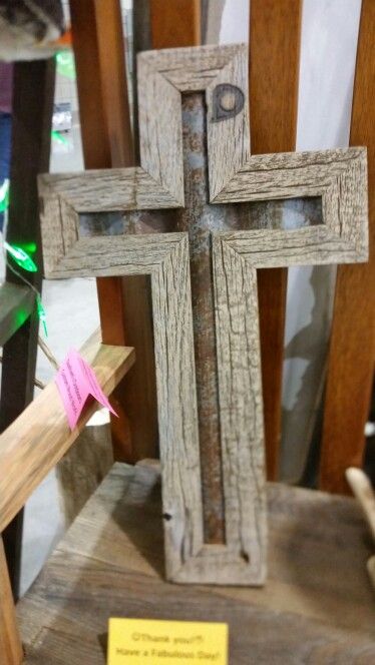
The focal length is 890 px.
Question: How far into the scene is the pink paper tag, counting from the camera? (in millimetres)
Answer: 702 millimetres.

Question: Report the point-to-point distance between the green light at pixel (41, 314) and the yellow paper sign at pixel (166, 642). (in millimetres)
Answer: 301 millimetres.

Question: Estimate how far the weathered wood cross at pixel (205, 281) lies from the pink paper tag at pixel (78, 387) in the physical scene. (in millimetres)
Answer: 131 millimetres.

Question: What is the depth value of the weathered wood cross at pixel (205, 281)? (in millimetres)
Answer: 678 millimetres.

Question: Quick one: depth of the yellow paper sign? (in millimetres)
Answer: 682 millimetres.

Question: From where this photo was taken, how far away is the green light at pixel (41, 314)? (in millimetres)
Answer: 795 millimetres.

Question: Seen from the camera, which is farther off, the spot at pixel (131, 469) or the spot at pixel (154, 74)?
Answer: The spot at pixel (131, 469).

